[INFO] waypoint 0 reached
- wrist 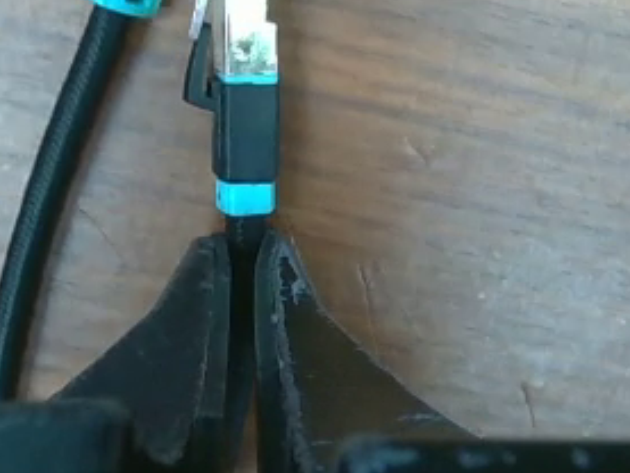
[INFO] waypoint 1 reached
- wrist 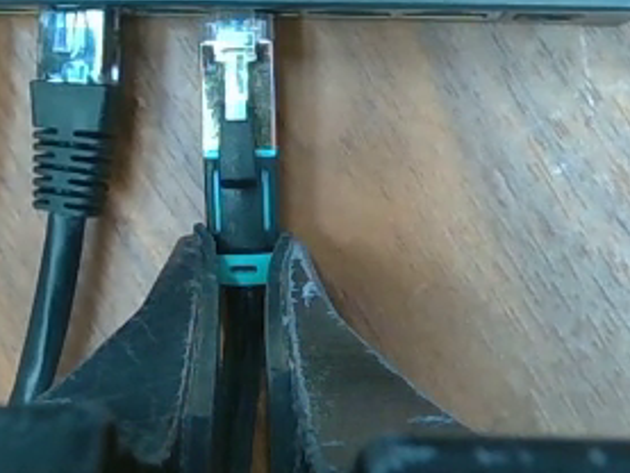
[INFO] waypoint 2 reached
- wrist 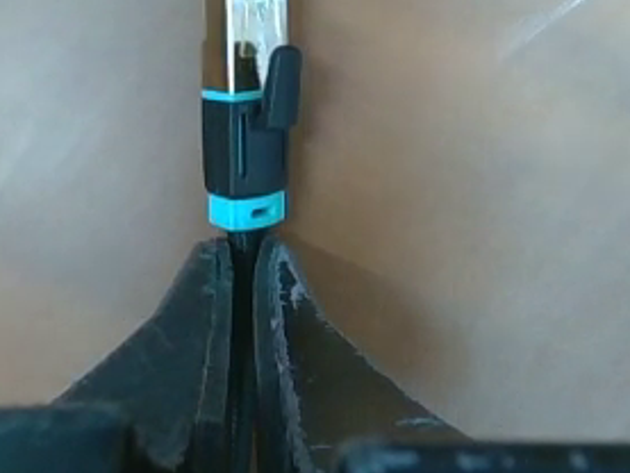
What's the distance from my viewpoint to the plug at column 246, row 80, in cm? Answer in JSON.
{"result_cm": 13.3}
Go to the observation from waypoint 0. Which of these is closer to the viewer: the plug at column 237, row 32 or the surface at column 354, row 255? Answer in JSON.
{"result": "plug at column 237, row 32"}
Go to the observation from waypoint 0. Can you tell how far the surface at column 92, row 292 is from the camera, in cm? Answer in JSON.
{"result_cm": 15.5}
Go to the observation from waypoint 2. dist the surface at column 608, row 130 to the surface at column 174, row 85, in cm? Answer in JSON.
{"result_cm": 7.2}
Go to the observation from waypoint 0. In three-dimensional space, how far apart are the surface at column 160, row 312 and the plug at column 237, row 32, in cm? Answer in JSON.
{"result_cm": 4.3}
